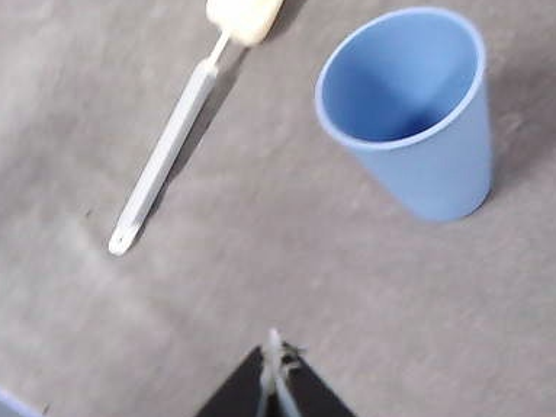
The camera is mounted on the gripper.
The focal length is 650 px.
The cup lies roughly 28.2cm from the fingertips.
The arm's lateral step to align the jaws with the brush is 5.8cm to the left.
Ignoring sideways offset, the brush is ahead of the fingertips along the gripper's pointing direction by 39.8cm.
